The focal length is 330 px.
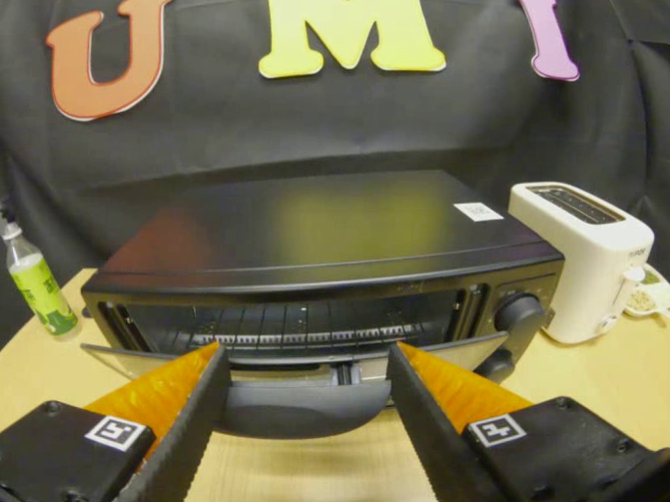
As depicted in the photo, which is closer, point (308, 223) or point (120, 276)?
point (120, 276)

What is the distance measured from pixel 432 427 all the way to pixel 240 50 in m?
0.610

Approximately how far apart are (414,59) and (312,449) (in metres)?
0.662

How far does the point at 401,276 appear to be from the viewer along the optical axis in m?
0.174

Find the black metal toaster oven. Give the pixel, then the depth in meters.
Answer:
(320,260), 0.192 meters

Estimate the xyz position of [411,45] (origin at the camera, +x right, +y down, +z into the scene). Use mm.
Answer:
(150, -422, 468)

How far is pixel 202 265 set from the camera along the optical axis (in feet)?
0.631

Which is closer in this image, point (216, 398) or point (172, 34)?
point (216, 398)

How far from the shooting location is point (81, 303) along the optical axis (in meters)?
0.433

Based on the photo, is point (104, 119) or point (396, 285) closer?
point (396, 285)

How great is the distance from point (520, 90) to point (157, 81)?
69.9 centimetres

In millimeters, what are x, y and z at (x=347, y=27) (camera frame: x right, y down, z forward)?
(34, -450, 447)

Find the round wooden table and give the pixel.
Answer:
(659, 380)

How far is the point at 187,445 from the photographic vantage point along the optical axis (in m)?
0.078

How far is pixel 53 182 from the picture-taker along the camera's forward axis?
18.50 inches

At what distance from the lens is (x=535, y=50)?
1.514ft

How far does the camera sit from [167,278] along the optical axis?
18.0 cm

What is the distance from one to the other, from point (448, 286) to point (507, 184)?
1.780 feet

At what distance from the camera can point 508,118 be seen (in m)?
0.531
